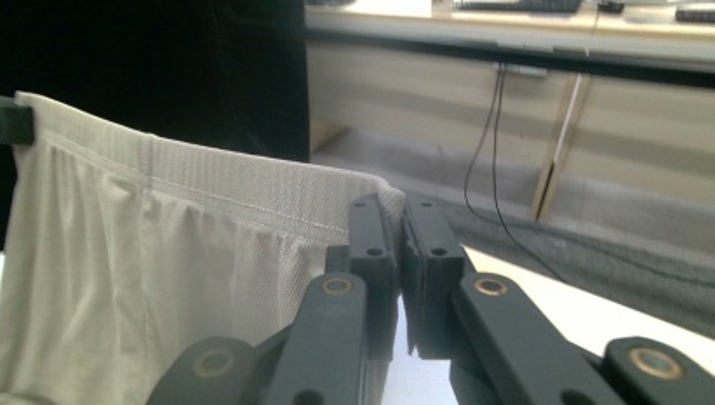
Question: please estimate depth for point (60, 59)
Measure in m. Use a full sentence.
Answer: The range from the camera to point (60, 59) is 0.914 m.

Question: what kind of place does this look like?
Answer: an office or lab with desks

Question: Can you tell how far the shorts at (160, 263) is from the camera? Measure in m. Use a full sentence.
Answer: The shorts at (160, 263) sits 0.171 m from the camera.

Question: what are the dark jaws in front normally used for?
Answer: gripping and holding things

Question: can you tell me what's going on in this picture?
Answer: a dark gripper is holding one end of the elastic waistband of a pale piece of clothing, with desks and hanging cables in the background.

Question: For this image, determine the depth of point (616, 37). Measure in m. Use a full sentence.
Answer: Point (616, 37) lies at roughly 0.843 m from the camera.

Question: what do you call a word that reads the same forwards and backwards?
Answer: a palindrome

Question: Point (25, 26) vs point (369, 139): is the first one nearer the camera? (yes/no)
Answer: Yes.

